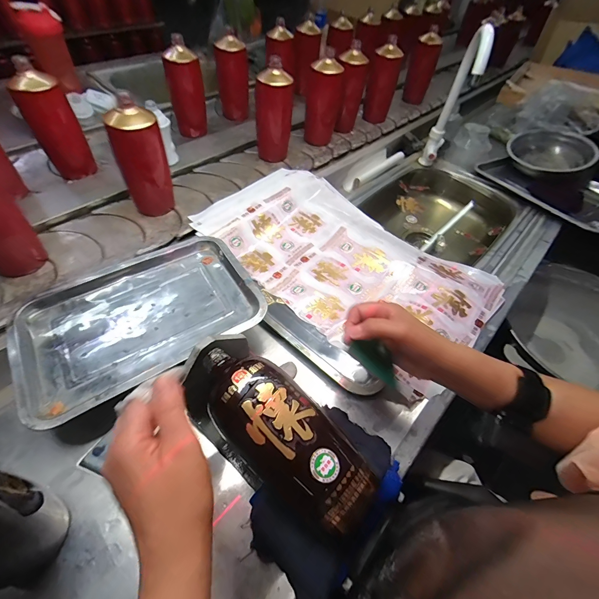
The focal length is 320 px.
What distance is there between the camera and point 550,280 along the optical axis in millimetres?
762

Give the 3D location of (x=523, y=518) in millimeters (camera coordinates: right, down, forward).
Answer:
(166, 163, 234)

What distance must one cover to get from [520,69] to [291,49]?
819mm

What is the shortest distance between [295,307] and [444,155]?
740mm

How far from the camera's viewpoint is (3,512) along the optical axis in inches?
10.65

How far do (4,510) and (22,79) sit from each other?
2.258 feet

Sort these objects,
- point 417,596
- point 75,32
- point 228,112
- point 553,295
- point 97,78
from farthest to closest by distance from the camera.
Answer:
point 75,32 → point 97,78 → point 228,112 → point 553,295 → point 417,596

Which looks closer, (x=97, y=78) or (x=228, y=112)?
(x=228, y=112)

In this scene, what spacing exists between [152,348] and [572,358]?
85.2cm

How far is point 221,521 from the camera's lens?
339 mm

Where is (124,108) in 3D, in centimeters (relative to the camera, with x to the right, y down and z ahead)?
(-28.1, -30.7, 50.7)

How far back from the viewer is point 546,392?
33.6 centimetres

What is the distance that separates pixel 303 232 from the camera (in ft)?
2.160

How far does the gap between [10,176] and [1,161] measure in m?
0.027

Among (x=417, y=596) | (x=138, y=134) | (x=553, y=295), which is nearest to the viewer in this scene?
(x=417, y=596)

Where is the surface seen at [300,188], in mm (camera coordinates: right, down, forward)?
(2, -252, 713)

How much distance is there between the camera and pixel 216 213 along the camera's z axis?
61.9 cm

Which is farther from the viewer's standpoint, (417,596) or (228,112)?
(228,112)

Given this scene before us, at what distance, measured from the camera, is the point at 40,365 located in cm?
40.2

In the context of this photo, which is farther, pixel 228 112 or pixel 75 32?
pixel 75 32

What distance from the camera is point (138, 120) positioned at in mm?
520

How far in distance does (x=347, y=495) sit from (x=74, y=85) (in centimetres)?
127.0

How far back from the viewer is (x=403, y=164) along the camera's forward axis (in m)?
0.881
